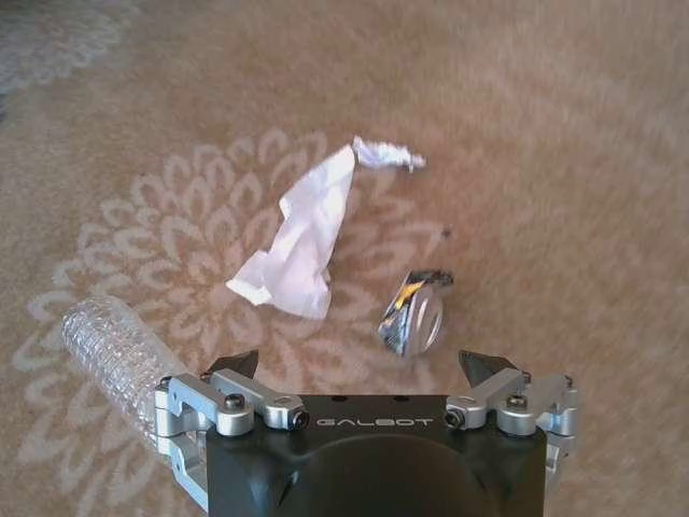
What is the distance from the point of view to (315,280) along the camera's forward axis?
1.290 ft

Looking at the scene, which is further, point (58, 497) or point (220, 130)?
point (220, 130)

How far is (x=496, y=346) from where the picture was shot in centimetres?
36.3

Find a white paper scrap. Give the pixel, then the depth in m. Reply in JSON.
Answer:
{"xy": [301, 239], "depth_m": 0.391}

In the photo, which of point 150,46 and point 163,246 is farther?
point 150,46

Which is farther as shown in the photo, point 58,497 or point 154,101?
point 154,101

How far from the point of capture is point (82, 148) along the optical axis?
0.567 m

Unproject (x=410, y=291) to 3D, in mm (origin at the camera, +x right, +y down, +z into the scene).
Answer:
(57, 24, 341)

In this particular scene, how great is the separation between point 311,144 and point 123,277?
0.260 meters

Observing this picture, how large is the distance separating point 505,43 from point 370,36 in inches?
6.97

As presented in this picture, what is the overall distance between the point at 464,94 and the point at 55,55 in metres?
0.651

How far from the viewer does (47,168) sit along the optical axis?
0.559 m

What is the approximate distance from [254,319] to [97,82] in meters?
0.482

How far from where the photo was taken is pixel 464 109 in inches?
19.35

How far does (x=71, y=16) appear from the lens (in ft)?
2.384

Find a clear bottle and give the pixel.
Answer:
(109,343)

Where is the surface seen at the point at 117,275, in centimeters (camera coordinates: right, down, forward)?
(-24.4, 1.5, 46.1)

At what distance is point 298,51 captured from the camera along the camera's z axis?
586 mm

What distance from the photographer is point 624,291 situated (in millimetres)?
367
